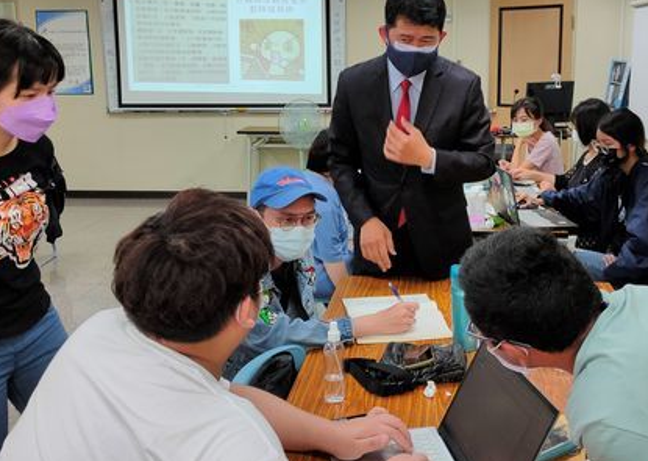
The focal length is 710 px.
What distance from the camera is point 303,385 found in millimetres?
1603

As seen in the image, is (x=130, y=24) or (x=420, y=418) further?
(x=130, y=24)

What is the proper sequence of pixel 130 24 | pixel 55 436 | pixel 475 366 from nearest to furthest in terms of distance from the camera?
pixel 55 436, pixel 475 366, pixel 130 24

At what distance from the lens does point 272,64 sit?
7.54 meters

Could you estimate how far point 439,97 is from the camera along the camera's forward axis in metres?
2.03

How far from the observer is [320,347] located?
5.81 ft

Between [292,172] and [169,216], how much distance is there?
101 cm

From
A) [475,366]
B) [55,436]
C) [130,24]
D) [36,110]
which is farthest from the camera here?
[130,24]

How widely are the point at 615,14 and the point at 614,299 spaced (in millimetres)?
6179

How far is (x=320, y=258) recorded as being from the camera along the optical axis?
2.69 metres

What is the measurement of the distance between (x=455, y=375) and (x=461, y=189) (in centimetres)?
71

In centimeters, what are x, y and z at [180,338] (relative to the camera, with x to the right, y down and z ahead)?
(-20, 15, 97)

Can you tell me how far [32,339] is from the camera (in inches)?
72.3

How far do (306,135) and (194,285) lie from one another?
5.93m

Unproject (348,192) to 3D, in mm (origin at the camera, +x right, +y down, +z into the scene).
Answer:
(76, -114, 2146)

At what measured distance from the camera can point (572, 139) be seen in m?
6.87

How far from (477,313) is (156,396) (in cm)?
54

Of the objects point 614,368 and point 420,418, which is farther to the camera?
point 420,418

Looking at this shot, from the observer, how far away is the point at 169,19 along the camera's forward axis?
7494 mm

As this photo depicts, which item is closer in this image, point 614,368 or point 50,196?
point 614,368

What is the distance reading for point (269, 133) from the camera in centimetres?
738

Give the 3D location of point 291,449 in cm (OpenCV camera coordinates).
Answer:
(-6, 40, 132)

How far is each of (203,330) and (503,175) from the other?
9.47ft
